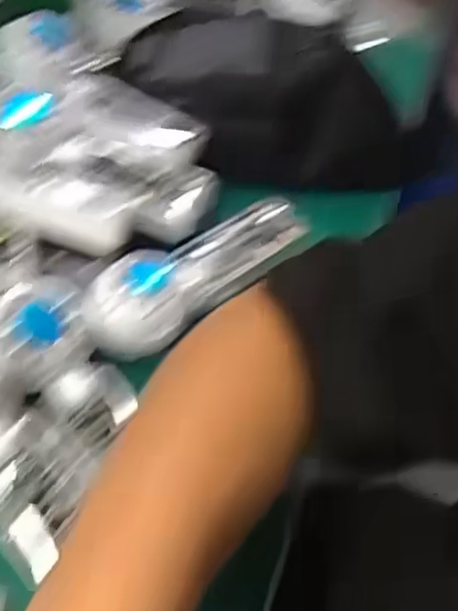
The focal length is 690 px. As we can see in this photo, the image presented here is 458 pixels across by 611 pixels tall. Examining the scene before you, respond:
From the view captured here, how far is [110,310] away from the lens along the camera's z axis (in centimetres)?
42.6

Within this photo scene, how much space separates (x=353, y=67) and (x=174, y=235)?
22.7cm

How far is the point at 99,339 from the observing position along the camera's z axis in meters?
0.43

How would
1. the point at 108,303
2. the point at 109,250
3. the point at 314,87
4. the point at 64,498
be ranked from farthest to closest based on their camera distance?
the point at 314,87 → the point at 109,250 → the point at 108,303 → the point at 64,498

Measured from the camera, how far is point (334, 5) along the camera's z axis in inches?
28.18

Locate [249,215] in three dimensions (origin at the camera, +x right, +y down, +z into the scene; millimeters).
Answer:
(16, -68, 517)

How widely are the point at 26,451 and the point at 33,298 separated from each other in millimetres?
93

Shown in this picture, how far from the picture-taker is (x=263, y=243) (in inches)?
19.88

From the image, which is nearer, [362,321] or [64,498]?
[362,321]

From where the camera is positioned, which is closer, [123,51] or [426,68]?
[123,51]

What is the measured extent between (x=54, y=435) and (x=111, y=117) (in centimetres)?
24.8

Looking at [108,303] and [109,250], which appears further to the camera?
[109,250]

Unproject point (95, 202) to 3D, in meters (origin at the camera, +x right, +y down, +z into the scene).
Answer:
(-0.092, -0.070, 0.469)

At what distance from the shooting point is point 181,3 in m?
0.66

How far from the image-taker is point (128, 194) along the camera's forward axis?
0.48m

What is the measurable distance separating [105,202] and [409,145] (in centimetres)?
34.2

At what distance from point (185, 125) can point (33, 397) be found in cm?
25.4

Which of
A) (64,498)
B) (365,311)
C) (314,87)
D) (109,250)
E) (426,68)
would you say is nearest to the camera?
(365,311)

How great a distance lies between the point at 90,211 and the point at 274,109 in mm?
185

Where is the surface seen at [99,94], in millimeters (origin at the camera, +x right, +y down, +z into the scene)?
(-98, -158, 510)

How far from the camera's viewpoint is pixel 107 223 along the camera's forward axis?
0.47 m

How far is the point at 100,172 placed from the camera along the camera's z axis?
48.0 centimetres

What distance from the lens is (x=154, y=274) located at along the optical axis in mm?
449
